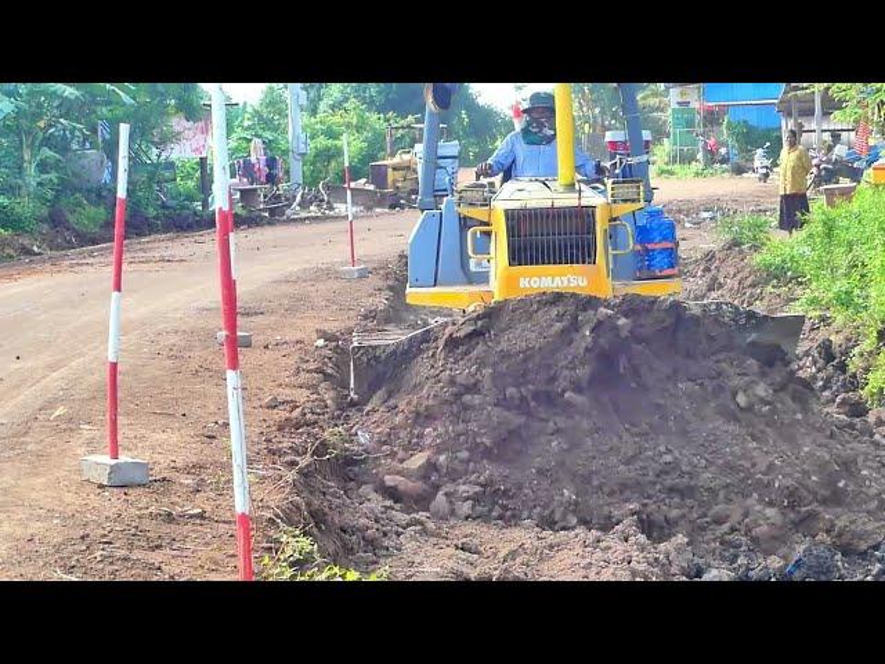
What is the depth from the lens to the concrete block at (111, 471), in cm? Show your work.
Edges: (81, 468), (149, 475)
Physical size parallel to the image plane ≈ 38.2 cm
Size in pixels = √((149 - 81)² + (475 - 468)²) = 68 px
Focal length ≈ 1350 px
Distance from the camera = focal length × physical size / size in pixels = 1350 × 38.2 / 68 = 758.4 cm
